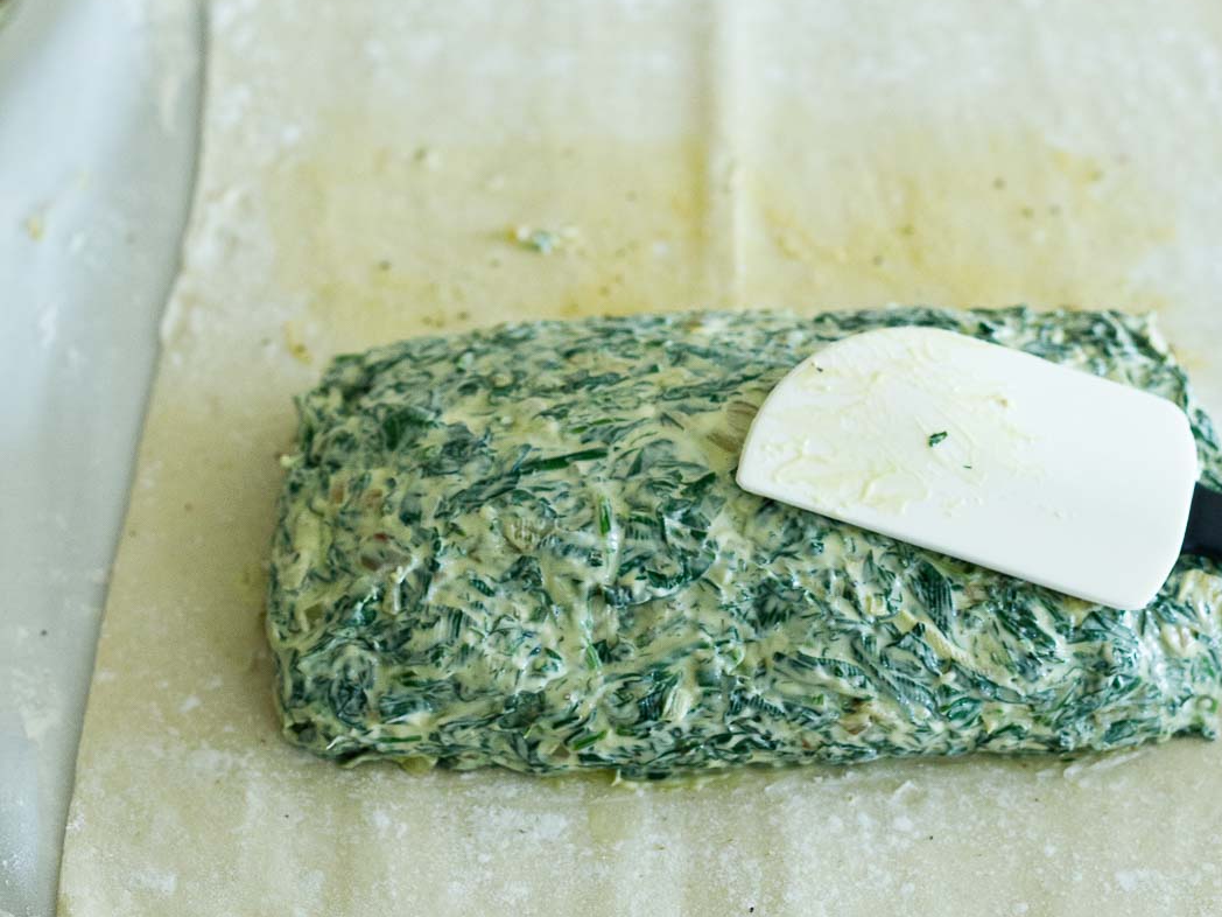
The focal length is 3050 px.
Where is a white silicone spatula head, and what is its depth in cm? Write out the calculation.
Pixel: (982, 459)
Opposite edges: (760, 408), (1188, 509)
Apparent size = sqrt((1188 - 760)^2 + (509 - 408)^2) = 440 px
Real size ≈ 8.9 cm
Distance = focal length * real size / apparent size = 3050 * 8.9 / 440 = 61.7 cm
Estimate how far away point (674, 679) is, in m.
0.610
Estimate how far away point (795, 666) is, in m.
0.609
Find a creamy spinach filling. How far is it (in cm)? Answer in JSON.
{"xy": [679, 576], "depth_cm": 60.9}
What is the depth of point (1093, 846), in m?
0.624
